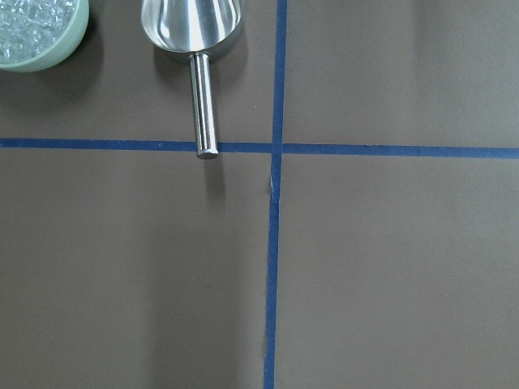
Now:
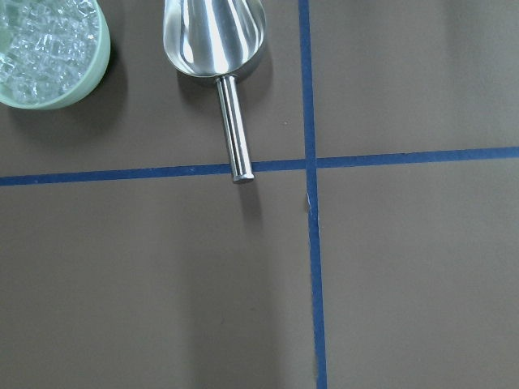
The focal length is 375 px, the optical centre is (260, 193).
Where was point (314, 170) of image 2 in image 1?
[279, 155]
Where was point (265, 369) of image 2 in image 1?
[216, 346]
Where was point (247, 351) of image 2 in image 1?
[200, 326]
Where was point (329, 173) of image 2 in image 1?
[294, 158]
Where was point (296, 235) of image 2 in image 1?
[257, 216]
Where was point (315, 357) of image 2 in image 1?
[266, 336]
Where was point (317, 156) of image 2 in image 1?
[283, 141]
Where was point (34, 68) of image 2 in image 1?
[9, 30]
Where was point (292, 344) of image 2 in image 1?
[244, 323]
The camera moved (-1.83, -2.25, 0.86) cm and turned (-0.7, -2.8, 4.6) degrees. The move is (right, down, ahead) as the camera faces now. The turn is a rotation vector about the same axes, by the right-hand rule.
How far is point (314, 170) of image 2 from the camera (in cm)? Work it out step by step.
In image 1: (279, 155)
Lens distortion: small
Corrected for the turn = (279, 155) rotated by (0.7, 2.8, -4.6) degrees = (294, 148)
Parallax in y = 148 - 170 = -22 px
Pixels from centre = 148 - 193 = -45 px
Depth = (focal length * move down - pixels from centre * move ahead) / parallax = (375 * (-2.25) - (-45) * 0.86) / (-22) = (-843.75 - (-38.7)) / (-22) = -805.05 / (-22) = 36.6 cm
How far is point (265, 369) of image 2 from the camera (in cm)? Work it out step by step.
In image 1: (216, 346)
Lens distortion: small
Corrected for the turn = (216, 346) rotated by (0.7, 2.8, -4.6) degrees = (247, 342)
Parallax in y = 342 - 369 = -27 px
Pixels from centre = 342 - 193 = 149 px
Depth = (focal length * move down - pixels from centre * move ahead) / parallax = (375 * (-2.25) - 149 * 0.86) / (-27) = (-843.75 - 128.14) / (-27) = -971.89 / (-27) = 36.0 cm
